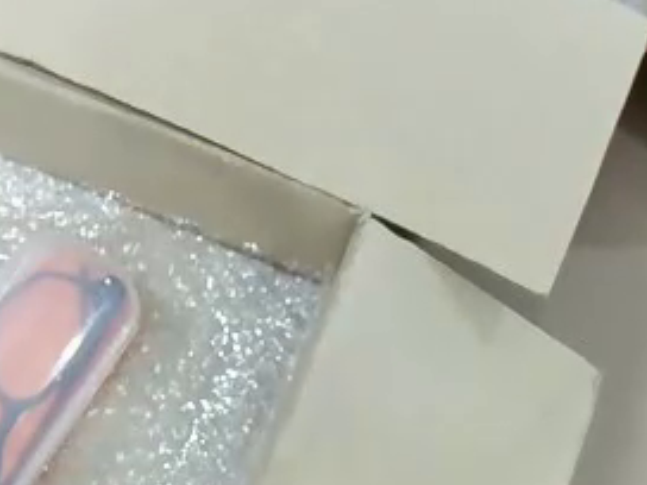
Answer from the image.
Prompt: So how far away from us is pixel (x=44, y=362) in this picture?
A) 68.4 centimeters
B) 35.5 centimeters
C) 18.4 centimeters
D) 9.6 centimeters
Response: B

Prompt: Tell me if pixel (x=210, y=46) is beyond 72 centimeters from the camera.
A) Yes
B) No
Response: B

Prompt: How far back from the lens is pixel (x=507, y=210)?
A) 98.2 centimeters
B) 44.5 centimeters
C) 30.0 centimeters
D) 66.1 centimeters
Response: C

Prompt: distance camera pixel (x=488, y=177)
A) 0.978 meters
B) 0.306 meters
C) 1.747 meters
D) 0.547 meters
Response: B

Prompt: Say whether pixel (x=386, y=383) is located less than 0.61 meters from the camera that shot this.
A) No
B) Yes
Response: B

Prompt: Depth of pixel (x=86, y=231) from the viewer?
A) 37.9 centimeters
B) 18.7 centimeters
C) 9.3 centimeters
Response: A

